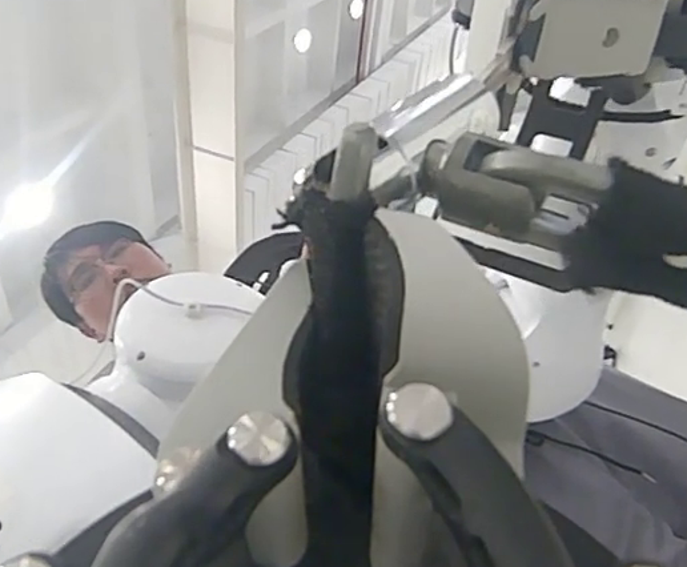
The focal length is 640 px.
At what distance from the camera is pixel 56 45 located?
4426mm

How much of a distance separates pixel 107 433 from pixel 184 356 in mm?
97

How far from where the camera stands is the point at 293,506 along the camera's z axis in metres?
0.090

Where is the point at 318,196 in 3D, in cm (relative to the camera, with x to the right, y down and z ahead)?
(-0.4, -1.6, 11.7)

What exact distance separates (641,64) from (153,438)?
0.340m

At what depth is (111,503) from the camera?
0.311 metres

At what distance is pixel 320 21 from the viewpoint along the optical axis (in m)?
6.480

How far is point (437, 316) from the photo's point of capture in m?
0.106

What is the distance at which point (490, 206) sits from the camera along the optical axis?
0.368ft

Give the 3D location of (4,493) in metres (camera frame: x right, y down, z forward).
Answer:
(-0.155, 0.097, 0.289)

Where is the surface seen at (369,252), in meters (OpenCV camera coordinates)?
(0.005, -0.006, 0.120)

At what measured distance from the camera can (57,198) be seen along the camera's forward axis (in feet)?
15.832

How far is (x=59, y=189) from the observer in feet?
15.767

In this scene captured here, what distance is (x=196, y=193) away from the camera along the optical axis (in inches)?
233.82
